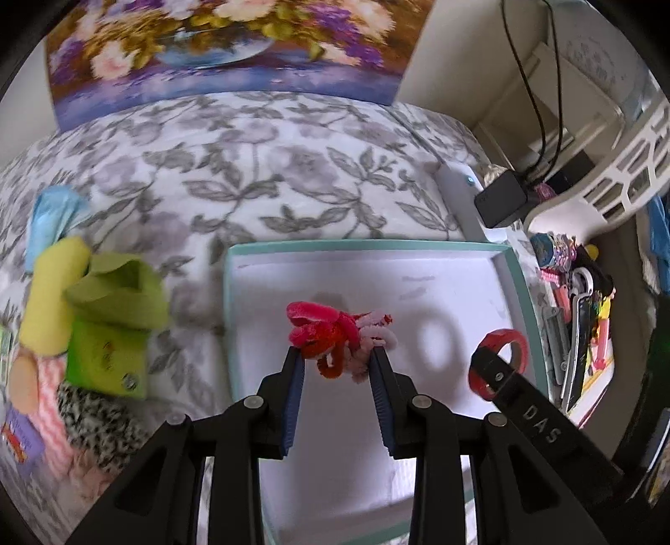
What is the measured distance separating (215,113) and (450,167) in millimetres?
300

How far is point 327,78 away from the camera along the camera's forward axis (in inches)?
10.92

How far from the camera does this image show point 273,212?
0.699 ft

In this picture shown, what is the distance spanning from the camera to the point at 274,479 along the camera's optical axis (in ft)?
0.462

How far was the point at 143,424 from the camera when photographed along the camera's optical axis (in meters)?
0.130

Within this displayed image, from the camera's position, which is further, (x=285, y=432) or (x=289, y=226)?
(x=289, y=226)

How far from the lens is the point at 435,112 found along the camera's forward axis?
0.389 m

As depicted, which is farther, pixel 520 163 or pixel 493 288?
pixel 520 163

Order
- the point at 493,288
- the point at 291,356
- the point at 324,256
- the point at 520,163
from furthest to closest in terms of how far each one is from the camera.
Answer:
1. the point at 520,163
2. the point at 493,288
3. the point at 324,256
4. the point at 291,356

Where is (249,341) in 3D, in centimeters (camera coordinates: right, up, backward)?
(-5.9, -3.7, -17.2)

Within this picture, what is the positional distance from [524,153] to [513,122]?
148 millimetres

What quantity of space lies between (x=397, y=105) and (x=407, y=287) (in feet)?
1.084

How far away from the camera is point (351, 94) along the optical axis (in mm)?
305

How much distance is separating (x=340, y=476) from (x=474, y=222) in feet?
0.910

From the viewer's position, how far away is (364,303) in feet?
0.664

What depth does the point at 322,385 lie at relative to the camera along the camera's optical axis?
0.569 ft

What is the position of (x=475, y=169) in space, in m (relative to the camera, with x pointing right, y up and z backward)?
(0.223, 0.186, -0.331)
